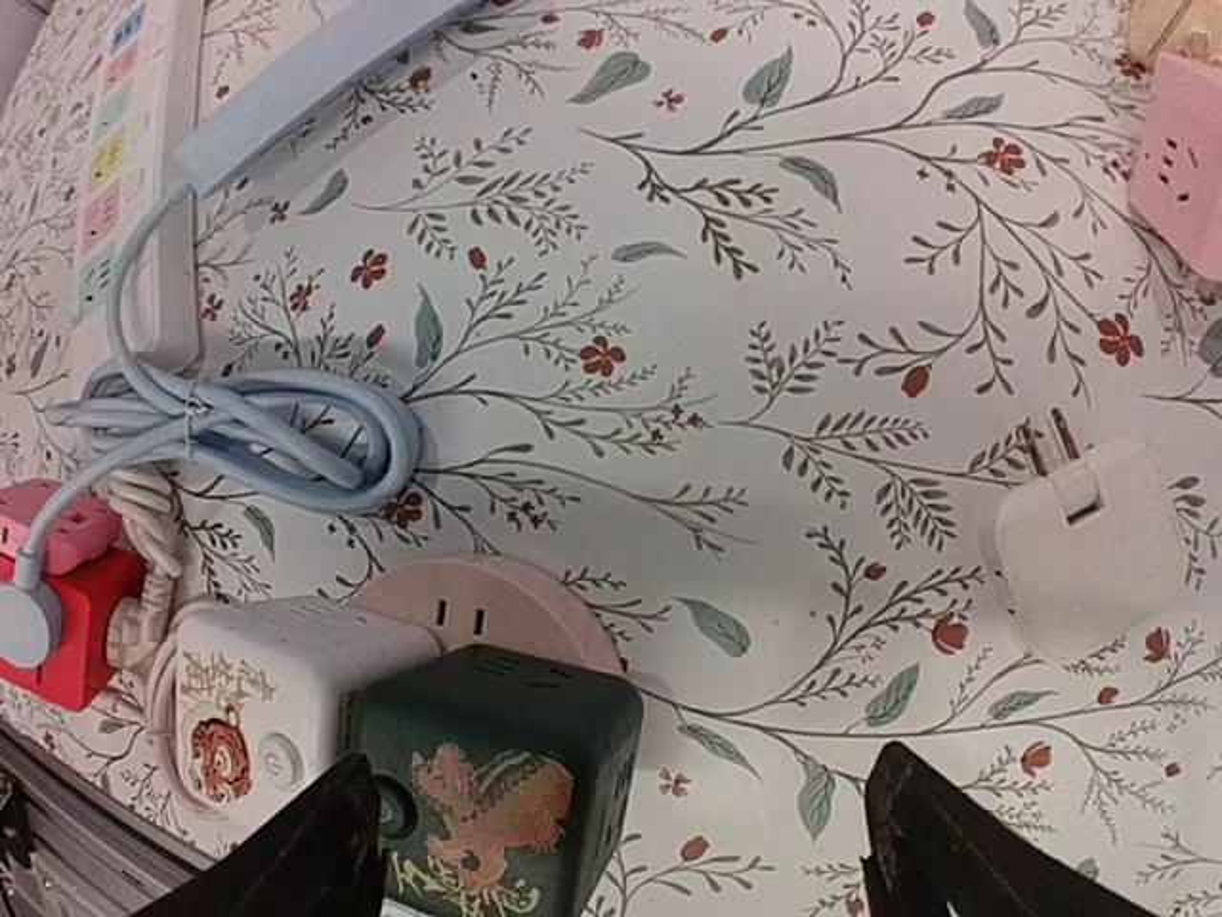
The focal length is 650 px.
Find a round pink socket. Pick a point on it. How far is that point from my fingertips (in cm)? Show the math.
Where the fingertips would meet: at (621, 791), depth ≈ 9.3 cm
Round pink socket: at (503, 602), depth ≈ 18.3 cm
Ahead = object depth − fingertip depth = 18.3 − 9.3 = 9.0 cm
Right of the fingertips ≈ -3.3 cm
Down from the fingertips ≈ -1.0 cm
Straight-line distance = √(ahead² + right² + down²) = √(9.0² + (-3.3)² + (-1.0)²) = 9.6 cm
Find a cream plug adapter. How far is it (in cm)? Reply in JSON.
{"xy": [1083, 545], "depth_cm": 15.7}
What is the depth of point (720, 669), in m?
0.195
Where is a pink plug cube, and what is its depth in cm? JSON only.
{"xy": [86, 530], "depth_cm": 21.8}
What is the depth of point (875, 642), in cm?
18.5
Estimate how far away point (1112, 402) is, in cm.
17.2
